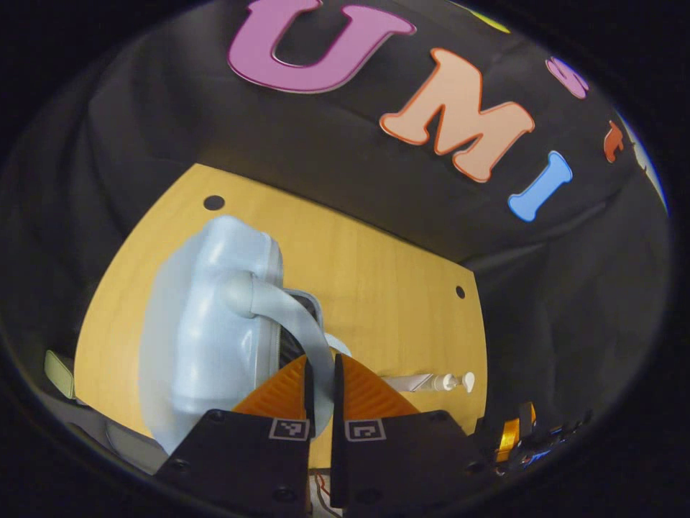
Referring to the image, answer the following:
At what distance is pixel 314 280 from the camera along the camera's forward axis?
50.8 cm

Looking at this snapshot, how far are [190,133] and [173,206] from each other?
233 millimetres

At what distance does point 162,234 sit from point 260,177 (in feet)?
1.02

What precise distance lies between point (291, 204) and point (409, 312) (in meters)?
0.46

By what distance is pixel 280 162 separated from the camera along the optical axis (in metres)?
0.52

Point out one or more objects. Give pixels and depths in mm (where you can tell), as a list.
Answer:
- pump bottle (454,382)
- tabletop (372,280): 591 mm

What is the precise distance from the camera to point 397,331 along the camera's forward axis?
53.9 centimetres

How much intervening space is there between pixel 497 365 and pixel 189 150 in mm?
1371

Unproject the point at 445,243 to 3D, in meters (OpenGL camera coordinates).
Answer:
(0.354, 0.062, -0.749)

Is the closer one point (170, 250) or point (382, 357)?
point (170, 250)

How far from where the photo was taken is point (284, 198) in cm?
60.1

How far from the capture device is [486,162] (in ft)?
1.50

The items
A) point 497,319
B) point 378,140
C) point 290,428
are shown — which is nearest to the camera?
point 290,428

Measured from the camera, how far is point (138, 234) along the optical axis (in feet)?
1.14

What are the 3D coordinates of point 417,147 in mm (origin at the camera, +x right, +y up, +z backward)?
(171, 291, -457)

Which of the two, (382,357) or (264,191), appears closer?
(382,357)

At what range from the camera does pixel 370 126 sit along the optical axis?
16.55 inches

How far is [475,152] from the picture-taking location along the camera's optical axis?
44.0cm
